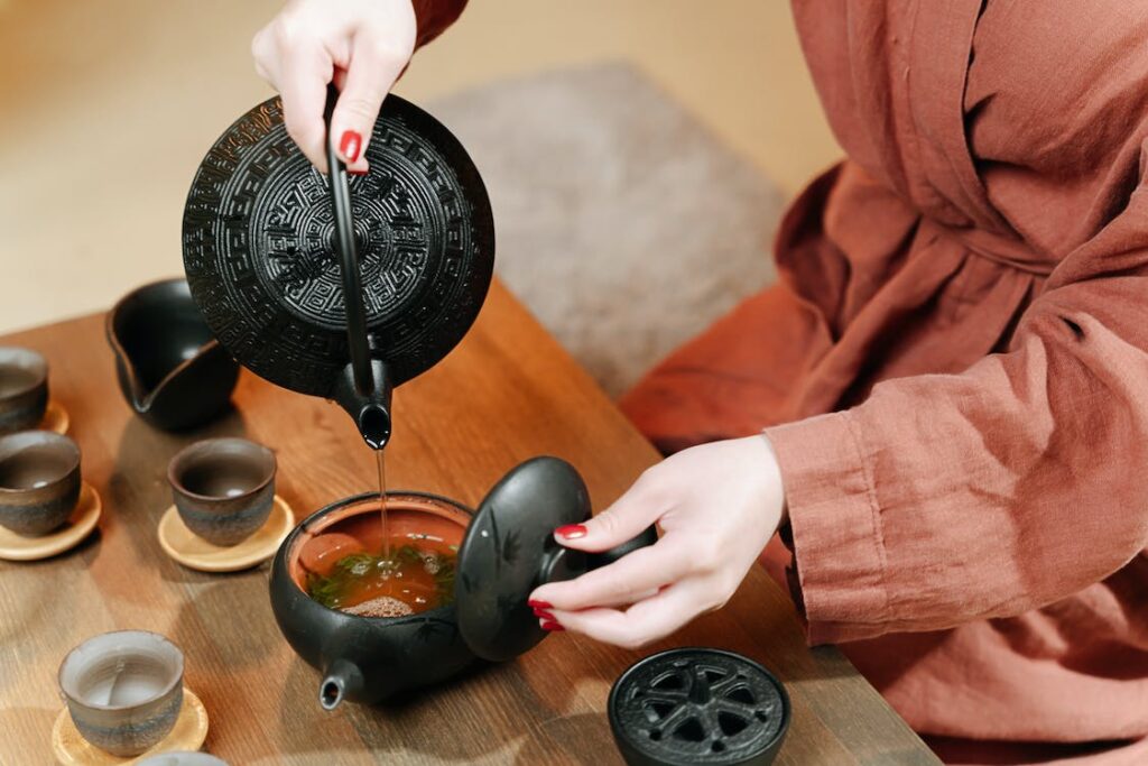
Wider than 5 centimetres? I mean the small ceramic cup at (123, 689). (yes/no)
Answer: Yes.
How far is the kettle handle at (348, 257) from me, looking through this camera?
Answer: About 106.4 centimetres.
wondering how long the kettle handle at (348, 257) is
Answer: About 15.9 centimetres.
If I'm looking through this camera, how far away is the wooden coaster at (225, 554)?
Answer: About 126.0 centimetres.
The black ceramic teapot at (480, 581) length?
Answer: About 20.0 centimetres.
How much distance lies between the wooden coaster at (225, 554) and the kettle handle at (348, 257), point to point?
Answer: About 27.4 centimetres.
